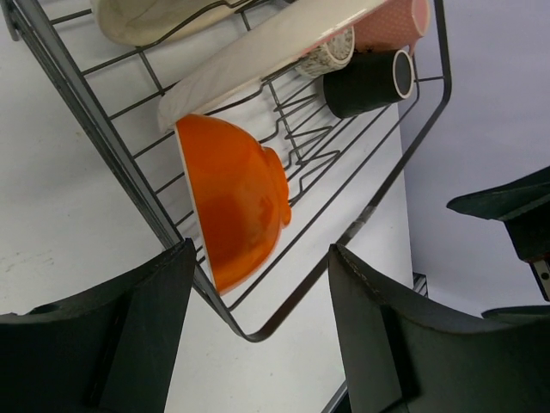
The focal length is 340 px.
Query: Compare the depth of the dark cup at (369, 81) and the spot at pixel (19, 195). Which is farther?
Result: the dark cup at (369, 81)
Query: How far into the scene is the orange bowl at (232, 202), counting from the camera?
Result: 17.2 centimetres
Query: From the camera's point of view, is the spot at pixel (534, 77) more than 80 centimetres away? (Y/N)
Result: N
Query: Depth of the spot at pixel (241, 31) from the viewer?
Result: 32.0 centimetres
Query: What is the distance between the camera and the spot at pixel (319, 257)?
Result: 44.7 centimetres
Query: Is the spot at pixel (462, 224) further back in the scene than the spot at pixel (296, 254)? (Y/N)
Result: Y
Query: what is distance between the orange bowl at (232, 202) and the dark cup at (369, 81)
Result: 24.8 centimetres
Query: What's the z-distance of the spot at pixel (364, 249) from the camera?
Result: 53.3 centimetres
